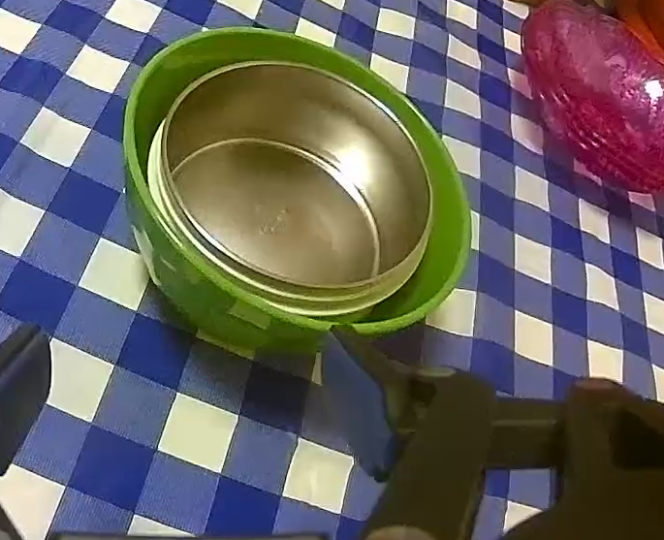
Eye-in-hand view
Relative to the camera, pixel [269, 332] sits at a depth of 262 millimeters.
From where the picture was taken, pixel [542, 129] is about 504 millimeters away.
The distance between the lens and pixel [595, 150] is 443 millimeters.
The distance from the camera to pixel [93, 12] exceeds that to pixel [218, 247] by 129 millimeters.
In this image, the depth of pixel [246, 314] is roughly 254 millimeters.
